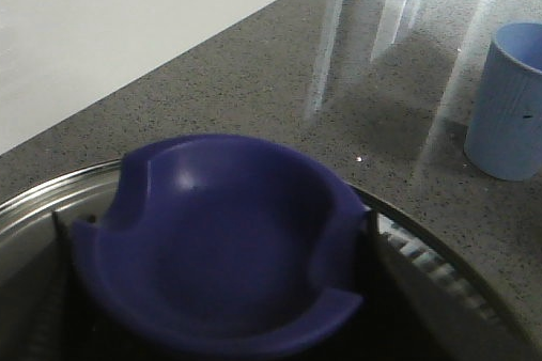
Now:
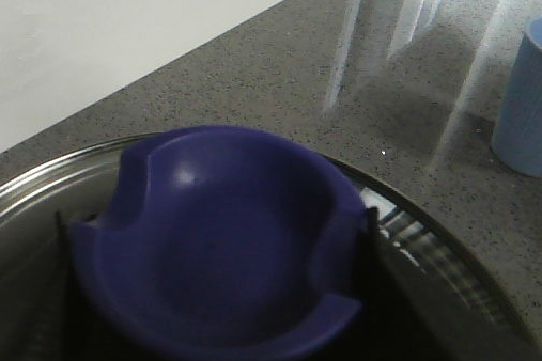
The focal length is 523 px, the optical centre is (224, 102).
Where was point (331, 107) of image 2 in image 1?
[309, 114]
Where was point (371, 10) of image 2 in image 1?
[347, 17]
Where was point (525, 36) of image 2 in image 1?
[492, 42]
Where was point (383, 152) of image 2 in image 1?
[359, 158]
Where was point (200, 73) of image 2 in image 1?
[179, 83]
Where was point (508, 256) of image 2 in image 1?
[481, 259]
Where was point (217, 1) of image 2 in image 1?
[195, 11]
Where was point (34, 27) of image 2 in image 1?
[10, 41]
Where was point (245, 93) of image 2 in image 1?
[223, 102]
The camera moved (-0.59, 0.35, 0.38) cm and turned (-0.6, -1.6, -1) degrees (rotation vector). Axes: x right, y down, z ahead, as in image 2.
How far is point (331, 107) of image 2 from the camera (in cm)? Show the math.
Same point in image 1: (309, 114)
Lens distortion: small
With the camera's turn undone = (309, 114) rotated by (0.6, 1.6, 1) degrees = (324, 110)
Shift in x = 324 - 331 = -7 px, too small to triangulate
Depth by eye ≈ 44.9 cm
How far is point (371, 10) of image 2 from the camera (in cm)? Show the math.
Same point in image 1: (347, 17)
Lens distortion: small
With the camera's turn undone = (347, 17) rotated by (0.6, 1.6, 1) degrees = (364, 13)
Shift in x = 364 - 371 = -7 px, too small to triangulate
Depth by eye ≈ 58.2 cm
